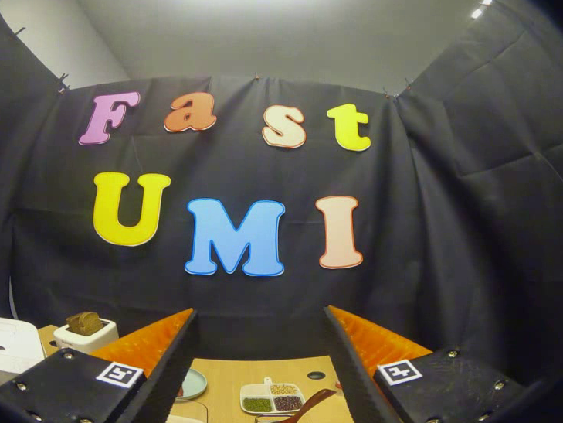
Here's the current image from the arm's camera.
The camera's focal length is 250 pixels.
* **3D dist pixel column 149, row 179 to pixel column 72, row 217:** 37 centimetres
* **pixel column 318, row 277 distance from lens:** 86 centimetres
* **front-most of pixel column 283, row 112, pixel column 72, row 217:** pixel column 72, row 217
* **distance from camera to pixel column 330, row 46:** 177 centimetres
